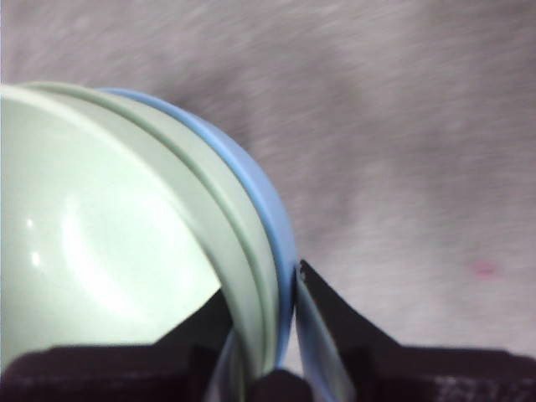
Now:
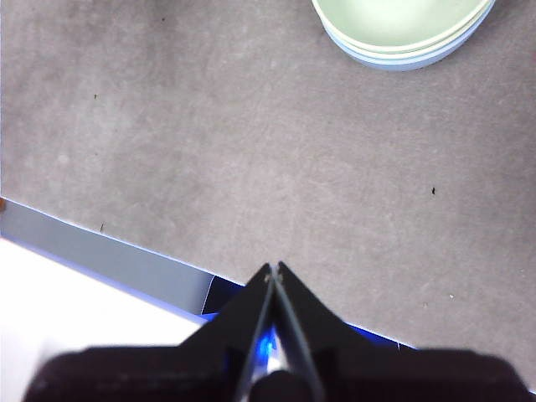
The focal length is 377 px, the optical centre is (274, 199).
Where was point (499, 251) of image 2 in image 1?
out of view
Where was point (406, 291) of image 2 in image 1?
out of view
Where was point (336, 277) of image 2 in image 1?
out of view
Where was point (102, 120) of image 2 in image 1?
out of view
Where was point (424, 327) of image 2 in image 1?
out of view
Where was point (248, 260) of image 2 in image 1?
out of view
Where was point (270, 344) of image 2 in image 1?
moved
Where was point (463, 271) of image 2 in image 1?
out of view
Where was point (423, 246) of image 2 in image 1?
out of view
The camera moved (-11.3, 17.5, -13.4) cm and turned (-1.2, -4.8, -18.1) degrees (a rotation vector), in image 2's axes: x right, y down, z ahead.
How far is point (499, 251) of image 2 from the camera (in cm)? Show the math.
Match in image 1: out of view, so can't triangulate
Depth by eye: about 29.9 cm
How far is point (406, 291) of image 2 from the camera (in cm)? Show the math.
Match in image 1: out of view, so can't triangulate
Depth by eye: about 31.9 cm
